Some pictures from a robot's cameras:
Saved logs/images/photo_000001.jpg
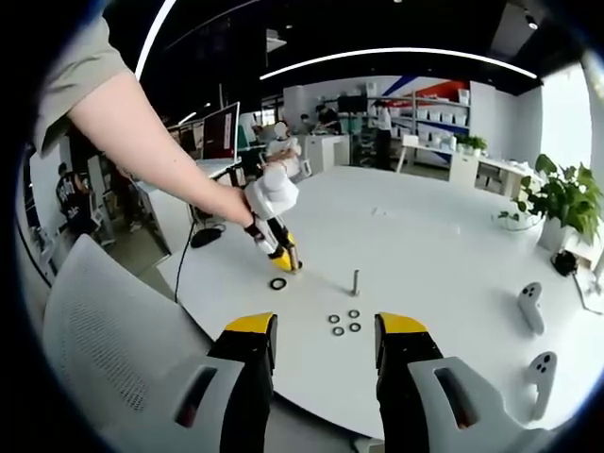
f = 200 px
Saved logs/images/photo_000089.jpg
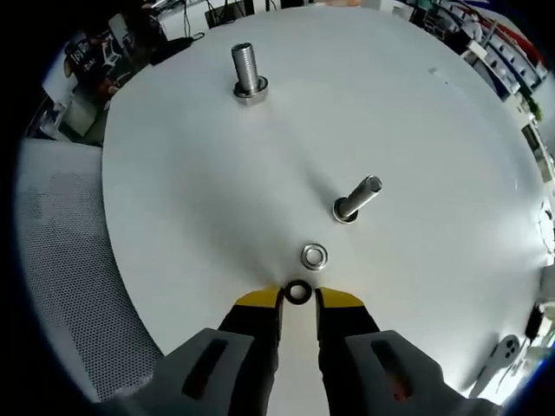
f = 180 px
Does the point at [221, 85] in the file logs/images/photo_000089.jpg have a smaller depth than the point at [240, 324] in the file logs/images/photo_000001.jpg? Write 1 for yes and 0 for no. 0
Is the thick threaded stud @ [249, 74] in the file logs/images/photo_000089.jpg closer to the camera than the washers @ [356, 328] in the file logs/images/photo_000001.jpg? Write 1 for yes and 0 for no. 1
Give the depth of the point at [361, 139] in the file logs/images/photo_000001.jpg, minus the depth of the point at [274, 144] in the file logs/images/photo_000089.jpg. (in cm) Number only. 386
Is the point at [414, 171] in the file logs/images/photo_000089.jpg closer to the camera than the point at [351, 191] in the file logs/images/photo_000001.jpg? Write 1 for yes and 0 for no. 1
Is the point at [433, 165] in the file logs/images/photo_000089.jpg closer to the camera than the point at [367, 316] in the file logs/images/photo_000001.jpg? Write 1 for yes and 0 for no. 1
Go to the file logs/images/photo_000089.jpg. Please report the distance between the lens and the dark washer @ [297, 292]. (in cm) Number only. 12
